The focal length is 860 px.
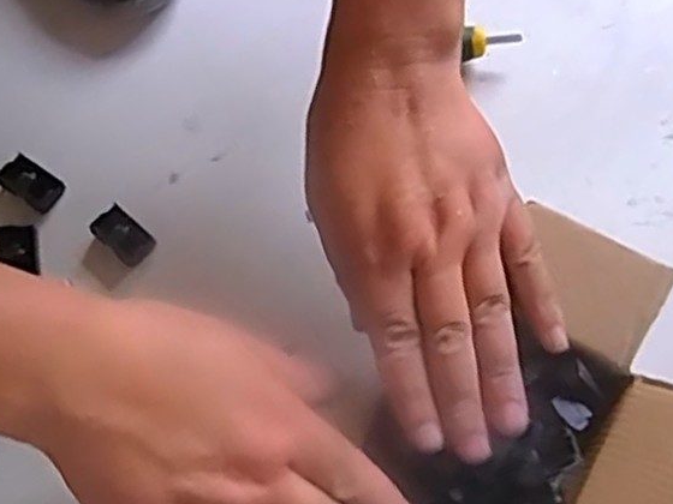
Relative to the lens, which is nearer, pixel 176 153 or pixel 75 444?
pixel 75 444

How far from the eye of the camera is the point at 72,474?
12.48 inches

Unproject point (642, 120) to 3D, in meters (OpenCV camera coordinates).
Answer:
(0.164, -0.070, 0.459)

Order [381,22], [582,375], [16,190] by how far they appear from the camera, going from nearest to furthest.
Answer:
[381,22] < [582,375] < [16,190]

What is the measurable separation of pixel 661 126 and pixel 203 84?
0.24m

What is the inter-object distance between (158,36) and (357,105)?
16.6cm

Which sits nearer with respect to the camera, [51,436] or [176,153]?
[51,436]

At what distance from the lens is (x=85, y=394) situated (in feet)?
0.97

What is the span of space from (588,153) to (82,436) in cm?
29.5

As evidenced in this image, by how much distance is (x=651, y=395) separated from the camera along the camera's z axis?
0.36 meters

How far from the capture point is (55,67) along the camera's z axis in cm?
46.5

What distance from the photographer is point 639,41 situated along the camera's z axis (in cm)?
47.0

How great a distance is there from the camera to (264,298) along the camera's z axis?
43.7 cm

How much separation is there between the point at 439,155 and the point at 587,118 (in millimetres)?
148

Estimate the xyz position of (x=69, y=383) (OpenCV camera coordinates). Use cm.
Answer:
(-9.0, 4.5, 29.3)

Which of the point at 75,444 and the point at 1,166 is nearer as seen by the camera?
the point at 75,444

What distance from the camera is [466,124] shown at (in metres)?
0.36

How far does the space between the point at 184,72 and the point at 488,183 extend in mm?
189

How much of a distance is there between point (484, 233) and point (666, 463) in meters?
0.12

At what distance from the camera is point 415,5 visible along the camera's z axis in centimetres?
34.0

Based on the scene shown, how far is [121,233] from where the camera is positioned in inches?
16.94

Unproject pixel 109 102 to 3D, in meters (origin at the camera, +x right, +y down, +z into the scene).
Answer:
(-0.117, -0.077, 0.458)

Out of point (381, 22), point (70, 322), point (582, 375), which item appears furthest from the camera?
point (582, 375)
